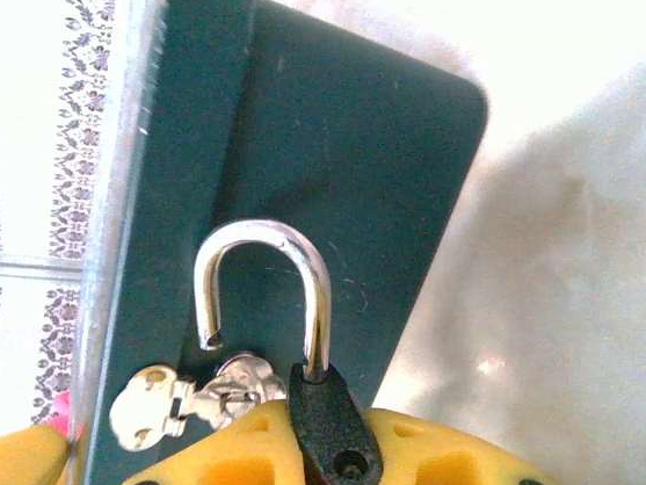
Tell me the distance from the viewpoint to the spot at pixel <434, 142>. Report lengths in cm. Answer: 10.2 centimetres
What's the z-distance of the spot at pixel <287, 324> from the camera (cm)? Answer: 11.0 centimetres
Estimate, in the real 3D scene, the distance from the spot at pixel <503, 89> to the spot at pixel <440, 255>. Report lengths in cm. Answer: 4.2 centimetres
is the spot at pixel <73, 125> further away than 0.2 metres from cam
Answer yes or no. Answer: Yes
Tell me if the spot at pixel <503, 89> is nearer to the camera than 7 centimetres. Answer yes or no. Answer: No
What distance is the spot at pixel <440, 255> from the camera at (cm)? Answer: 11.7 centimetres
